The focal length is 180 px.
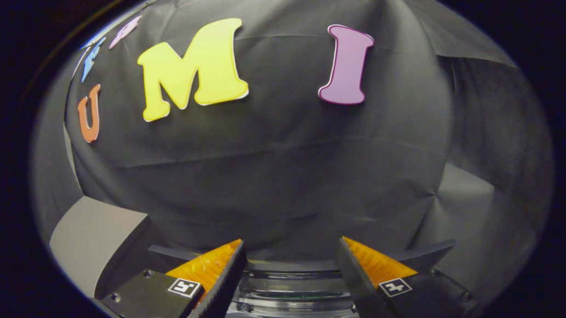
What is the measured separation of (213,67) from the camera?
14.18 inches

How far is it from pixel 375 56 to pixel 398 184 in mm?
461

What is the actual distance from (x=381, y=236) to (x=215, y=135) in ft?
2.342

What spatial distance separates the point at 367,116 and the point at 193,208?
69.6 centimetres

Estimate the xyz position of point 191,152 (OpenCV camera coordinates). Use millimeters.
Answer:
(-277, -27, 487)

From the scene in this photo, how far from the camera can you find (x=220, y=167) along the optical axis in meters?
0.514

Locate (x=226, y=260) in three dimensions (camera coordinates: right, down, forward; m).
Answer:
(-0.042, 0.081, 0.101)

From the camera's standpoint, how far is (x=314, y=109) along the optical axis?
0.445 meters

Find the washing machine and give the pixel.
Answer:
(289, 299)

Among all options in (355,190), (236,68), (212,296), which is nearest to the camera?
(212,296)

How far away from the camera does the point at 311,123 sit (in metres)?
0.464

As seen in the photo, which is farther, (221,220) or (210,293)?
(221,220)

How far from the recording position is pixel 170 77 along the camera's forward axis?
349 millimetres

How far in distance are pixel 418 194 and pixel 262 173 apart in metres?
0.531

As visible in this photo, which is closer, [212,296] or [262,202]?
[212,296]

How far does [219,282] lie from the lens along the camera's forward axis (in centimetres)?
7.2

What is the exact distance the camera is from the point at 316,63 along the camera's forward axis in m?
0.381

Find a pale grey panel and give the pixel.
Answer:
[88,239]

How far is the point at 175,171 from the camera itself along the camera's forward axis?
20.26 inches
